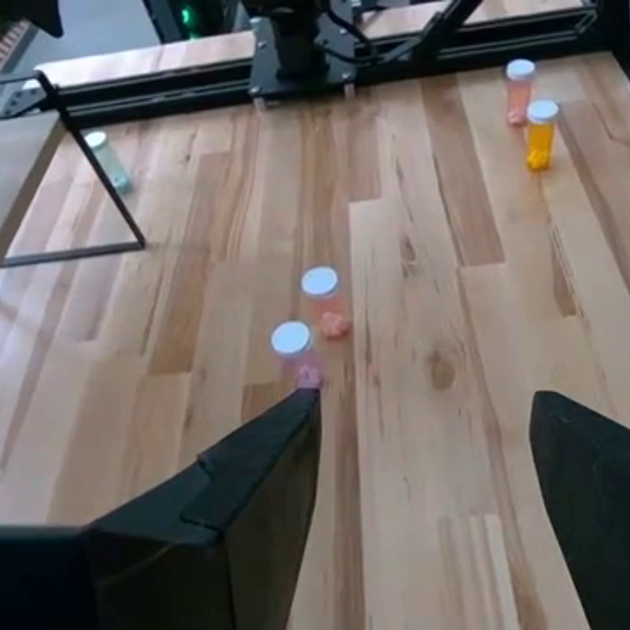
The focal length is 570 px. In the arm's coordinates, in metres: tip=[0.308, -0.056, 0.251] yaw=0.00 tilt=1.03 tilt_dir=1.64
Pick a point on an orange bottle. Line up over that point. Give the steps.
Orange bottle: at (324, 301)
Going straight down, the gripper lands: below the image
Offset right in the image ≈ -0.083 m
Offset up in the image ≈ 0.220 m
Image right, in the arm's axes = (cos(yaw), sin(yaw)) = (cos(0.00), sin(0.00)) = (1.000, 0.000)
Image up, in the arm's axes = (-sin(yaw), cos(yaw)) = (0.000, 1.000)
Move = offset right · image right + offset up · image up = -0.083 · (1.000, 0.000) + 0.220 · (0.000, 1.000) = (-0.083, 0.220) m
Target = tip + move = (0.308, -0.056) + (-0.083, 0.220) = (0.225, 0.164) m
Length of the move = √((-0.083)² + 0.220²) = 0.235 m
Lined up before the move (within 0.02 m)? 0.235 ≥ 0.02, so no
